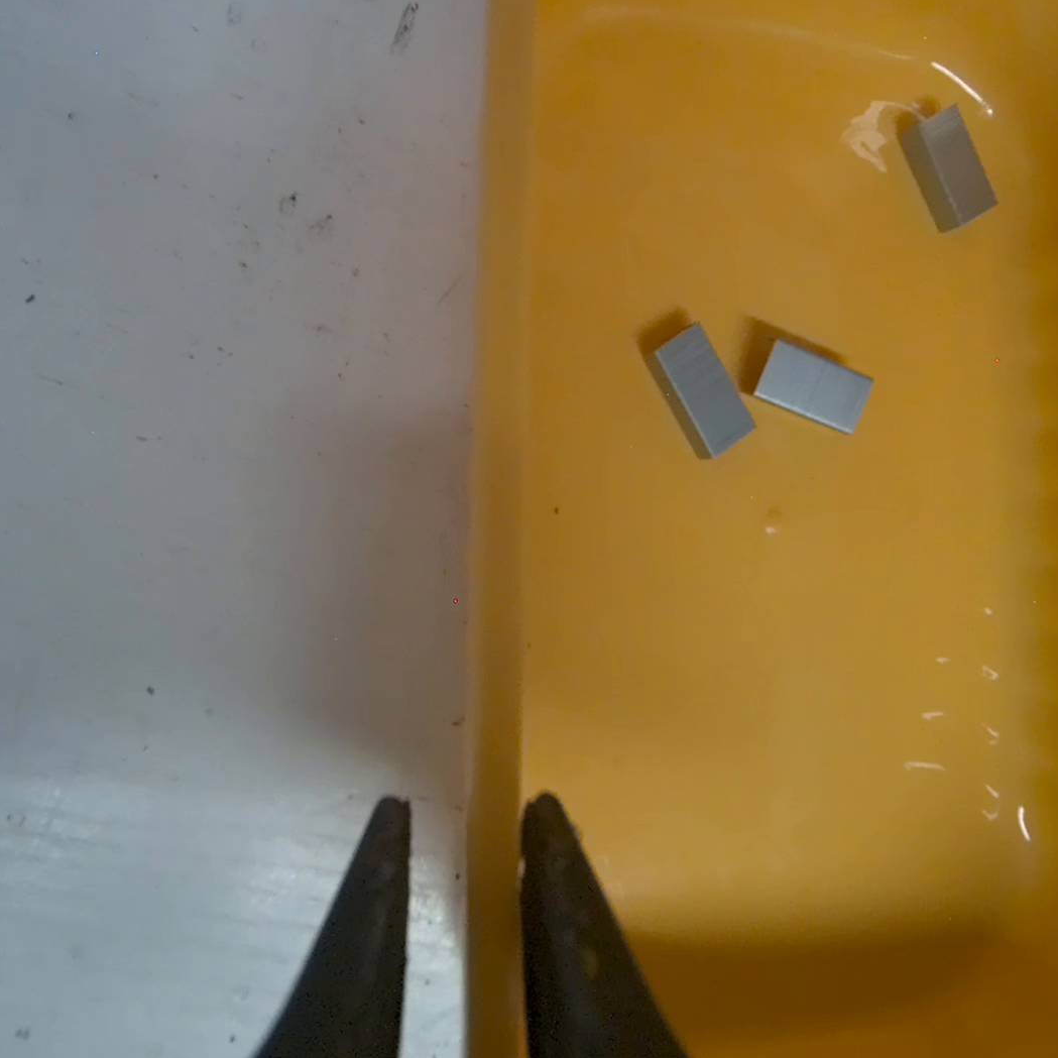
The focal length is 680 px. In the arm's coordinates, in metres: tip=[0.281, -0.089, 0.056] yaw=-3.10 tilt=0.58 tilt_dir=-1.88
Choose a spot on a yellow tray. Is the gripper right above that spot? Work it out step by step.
Yellow tray: at (967, 697)
Going straight down, the gripper lands at: (456, 835)
Error right in the picture ≈ 0.129 m
Error up in the picture ≈ -0.001 m
Picture right, in the arm's axes = (cos(yaw), sin(yaw)) = (cos(-3.10), sin(-3.10)) = (-0.999, -0.042)
Picture up, in the arm's axes = (-sin(yaw), cos(yaw)) = (0.042, -0.999)
Move = error right · picture right + error up · picture up = 0.129 · (-0.999, -0.042) + (-0.001) · (0.042, -0.999) = (-0.129, -0.004) m
New position = tip + move = (0.281, -0.089) + (-0.129, -0.004) = (0.152, -0.093) m
Distance to move = √((-0.129)² + (-0.004)²) = 0.129 m
Lined up (within 0.02 m)? 0.129 ≥ 0.02, so no
